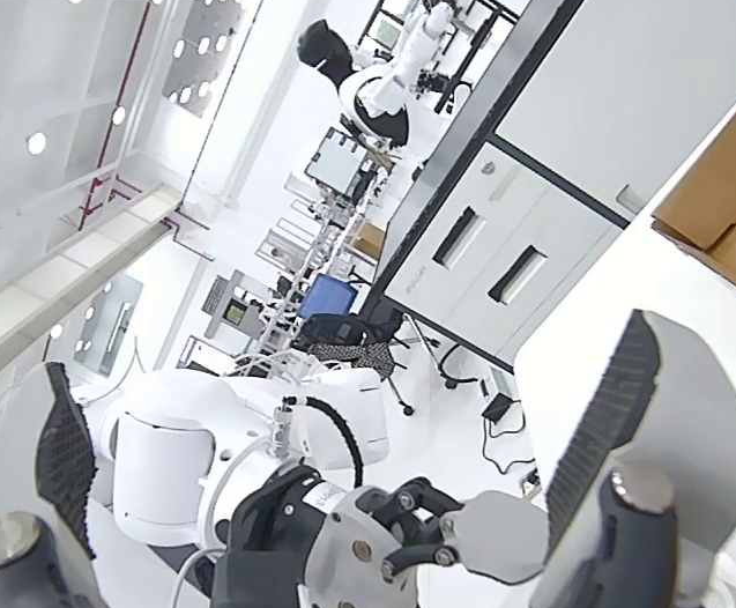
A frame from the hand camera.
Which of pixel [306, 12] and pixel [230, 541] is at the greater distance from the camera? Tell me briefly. Pixel [306, 12], by depth.
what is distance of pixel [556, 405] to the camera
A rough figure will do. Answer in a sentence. It's roughly 0.7 m from the lens.
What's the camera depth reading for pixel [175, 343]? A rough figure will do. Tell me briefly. Close to 6.3 m.
